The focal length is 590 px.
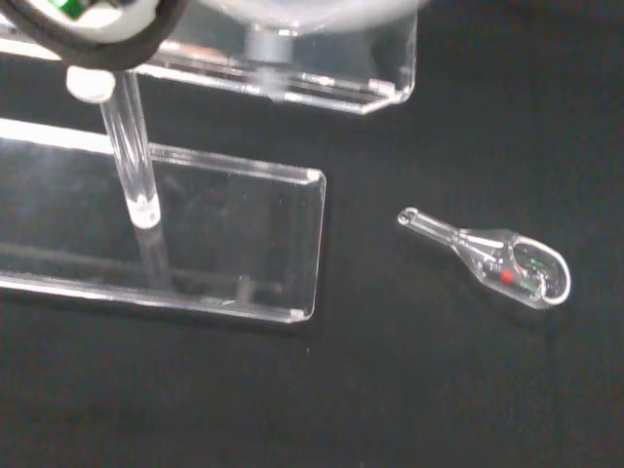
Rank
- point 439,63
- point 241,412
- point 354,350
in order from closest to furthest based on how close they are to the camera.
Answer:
point 241,412
point 354,350
point 439,63

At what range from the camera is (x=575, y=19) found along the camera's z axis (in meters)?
0.476

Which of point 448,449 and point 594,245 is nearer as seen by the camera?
point 448,449

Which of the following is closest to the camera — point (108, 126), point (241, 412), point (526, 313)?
point (108, 126)

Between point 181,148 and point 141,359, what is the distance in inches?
5.14

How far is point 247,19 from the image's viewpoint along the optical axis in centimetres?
17.0

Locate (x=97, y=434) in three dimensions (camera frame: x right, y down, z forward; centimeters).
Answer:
(-10.6, 9.7, 29.2)

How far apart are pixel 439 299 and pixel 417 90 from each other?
15.5 cm

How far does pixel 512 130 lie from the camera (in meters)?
0.417

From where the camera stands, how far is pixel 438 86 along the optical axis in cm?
42.2

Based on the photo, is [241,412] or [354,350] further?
[354,350]

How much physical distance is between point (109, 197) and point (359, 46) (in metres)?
0.216

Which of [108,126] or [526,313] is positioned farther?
[526,313]

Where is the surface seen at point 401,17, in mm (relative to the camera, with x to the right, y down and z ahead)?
(26, -67, 183)

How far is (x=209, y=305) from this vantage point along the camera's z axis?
327mm

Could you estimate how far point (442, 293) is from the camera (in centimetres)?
35.4

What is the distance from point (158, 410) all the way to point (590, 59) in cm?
39.7

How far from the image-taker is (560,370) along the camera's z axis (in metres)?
0.347

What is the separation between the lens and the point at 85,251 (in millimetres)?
328

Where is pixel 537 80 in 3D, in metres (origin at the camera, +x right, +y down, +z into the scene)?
(0.163, -0.114, 0.440)

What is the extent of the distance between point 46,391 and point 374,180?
220 mm

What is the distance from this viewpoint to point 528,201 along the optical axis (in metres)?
0.393
